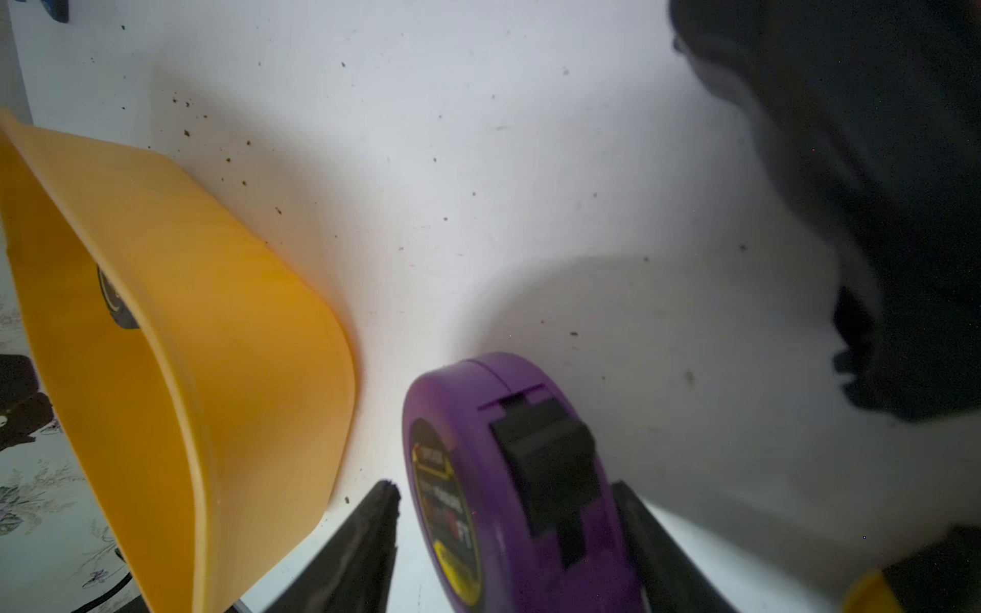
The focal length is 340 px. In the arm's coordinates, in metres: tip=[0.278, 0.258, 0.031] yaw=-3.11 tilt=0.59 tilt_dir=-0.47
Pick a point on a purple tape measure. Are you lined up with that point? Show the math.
Purple tape measure: at (512, 496)
Spot straight below the gripper: (494, 500)
Gap right in the picture: about 0.016 m
Gap up in the picture: about 0.021 m
Picture right, in the arm's axes = (cos(yaw), sin(yaw)) = (cos(-3.11), sin(-3.11)) = (-1.000, -0.032)
Picture up, in the arm's axes = (-sin(yaw), cos(yaw)) = (0.032, -1.000)
Move = gap right * picture right + gap up * picture up = 0.016 * (-1.000, -0.032) + 0.021 * (0.032, -1.000) = (-0.015, -0.022) m
New position = tip + move = (0.278, 0.258) + (-0.015, -0.022) = (0.263, 0.236) m
Length of the move = sqrt((-0.015)^2 + (-0.022)^2) = 0.027 m
Lined up (within 0.02 m)? 0.027 >= 0.02, so no
